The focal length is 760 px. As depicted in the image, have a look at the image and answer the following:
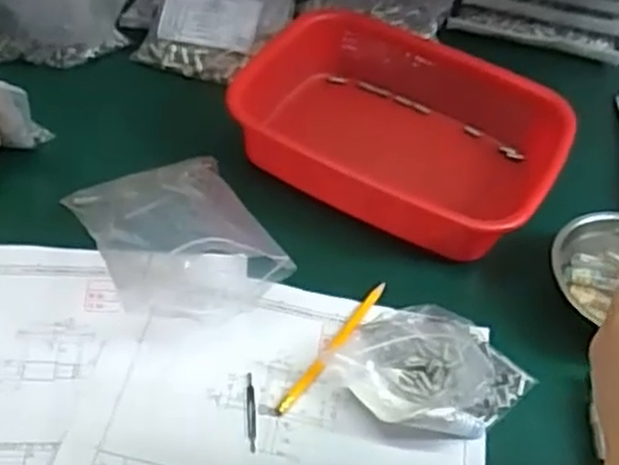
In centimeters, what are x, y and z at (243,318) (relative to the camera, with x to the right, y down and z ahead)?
(-5.2, 6.8, 60.0)

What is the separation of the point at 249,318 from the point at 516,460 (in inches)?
8.89

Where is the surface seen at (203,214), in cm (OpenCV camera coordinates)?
(-9.0, -1.5, 63.8)

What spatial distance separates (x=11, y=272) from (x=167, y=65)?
28.2 centimetres

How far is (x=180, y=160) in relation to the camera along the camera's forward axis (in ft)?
2.260

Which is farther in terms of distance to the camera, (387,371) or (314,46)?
(314,46)

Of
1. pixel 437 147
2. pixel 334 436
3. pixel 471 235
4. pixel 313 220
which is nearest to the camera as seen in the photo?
pixel 334 436

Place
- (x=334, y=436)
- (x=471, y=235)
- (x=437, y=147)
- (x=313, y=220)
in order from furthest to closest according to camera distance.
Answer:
(x=437, y=147) → (x=313, y=220) → (x=471, y=235) → (x=334, y=436)

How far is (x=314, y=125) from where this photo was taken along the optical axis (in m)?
0.800

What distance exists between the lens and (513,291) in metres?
0.675

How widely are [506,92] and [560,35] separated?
174mm

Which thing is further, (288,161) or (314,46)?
(314,46)

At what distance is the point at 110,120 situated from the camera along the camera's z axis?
74.3 centimetres

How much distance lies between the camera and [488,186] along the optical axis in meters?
0.757

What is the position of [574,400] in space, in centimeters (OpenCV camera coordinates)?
(19.7, 12.4, 57.3)

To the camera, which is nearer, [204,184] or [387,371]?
[387,371]

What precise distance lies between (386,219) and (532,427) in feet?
0.666

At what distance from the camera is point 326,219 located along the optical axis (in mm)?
693

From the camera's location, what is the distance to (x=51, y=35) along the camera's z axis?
2.422 feet

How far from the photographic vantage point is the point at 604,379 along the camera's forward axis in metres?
0.323

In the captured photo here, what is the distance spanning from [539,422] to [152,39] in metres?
0.518

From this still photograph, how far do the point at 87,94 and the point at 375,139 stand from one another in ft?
0.974

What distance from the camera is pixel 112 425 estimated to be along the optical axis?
1.763ft
